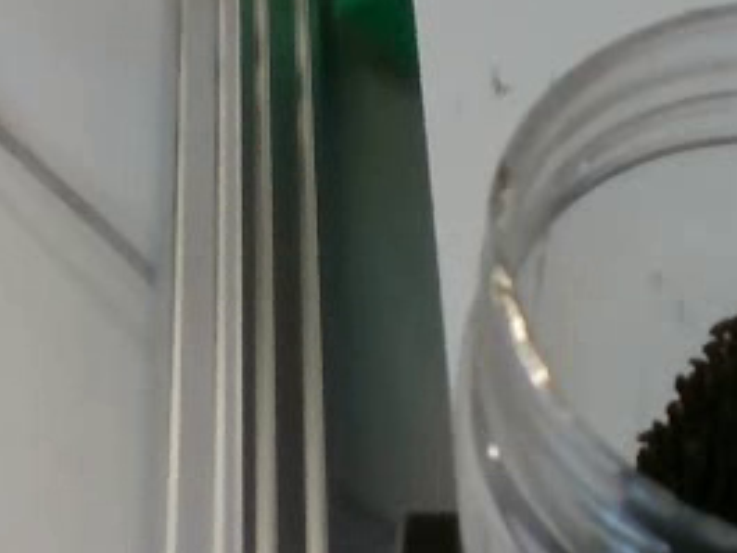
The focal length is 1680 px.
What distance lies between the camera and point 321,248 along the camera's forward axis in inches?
31.11

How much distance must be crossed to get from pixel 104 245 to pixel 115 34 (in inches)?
5.24

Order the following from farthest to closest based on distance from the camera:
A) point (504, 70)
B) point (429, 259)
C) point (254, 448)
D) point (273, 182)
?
1. point (429, 259)
2. point (273, 182)
3. point (254, 448)
4. point (504, 70)

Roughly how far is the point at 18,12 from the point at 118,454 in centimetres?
23.1

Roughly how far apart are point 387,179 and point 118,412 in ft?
0.92

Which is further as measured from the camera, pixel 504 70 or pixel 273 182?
pixel 273 182

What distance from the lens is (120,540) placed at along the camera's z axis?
725 mm

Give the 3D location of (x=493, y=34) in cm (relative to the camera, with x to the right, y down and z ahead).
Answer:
(4.9, -9.4, 65.3)

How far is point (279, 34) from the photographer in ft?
2.79

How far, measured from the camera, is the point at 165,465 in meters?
0.73

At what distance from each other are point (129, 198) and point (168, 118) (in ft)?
0.17

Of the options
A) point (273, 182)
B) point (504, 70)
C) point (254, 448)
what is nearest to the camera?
point (504, 70)

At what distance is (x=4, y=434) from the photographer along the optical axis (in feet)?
2.32

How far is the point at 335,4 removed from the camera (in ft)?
2.98

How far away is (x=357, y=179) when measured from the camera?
93.1 cm

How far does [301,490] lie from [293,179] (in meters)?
0.17

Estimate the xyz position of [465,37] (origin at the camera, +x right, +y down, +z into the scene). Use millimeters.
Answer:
(38, -95, 665)

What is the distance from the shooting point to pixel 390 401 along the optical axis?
0.87m

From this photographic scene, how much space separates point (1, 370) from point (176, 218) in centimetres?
11.9

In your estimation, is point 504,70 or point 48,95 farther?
point 48,95

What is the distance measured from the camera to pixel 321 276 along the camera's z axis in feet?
2.55

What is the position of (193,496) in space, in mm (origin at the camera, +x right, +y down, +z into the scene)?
(-73, 91, 697)
